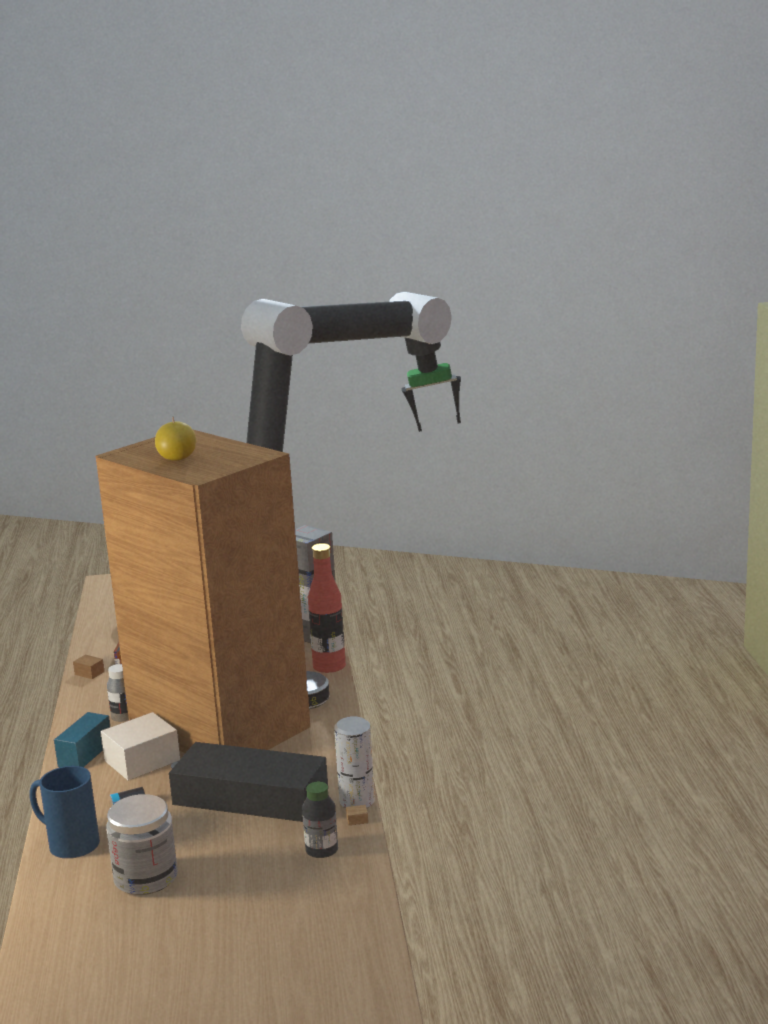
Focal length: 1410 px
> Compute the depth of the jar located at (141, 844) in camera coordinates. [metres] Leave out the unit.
1.90
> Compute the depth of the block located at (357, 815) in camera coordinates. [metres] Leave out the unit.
2.06
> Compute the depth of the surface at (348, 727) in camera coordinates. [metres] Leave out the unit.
2.07
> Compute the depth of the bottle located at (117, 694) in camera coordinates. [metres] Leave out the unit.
2.39
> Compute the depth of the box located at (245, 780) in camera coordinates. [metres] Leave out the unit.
2.09
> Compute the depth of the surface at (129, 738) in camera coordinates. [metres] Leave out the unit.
2.23
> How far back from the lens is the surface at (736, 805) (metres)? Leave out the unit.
3.65
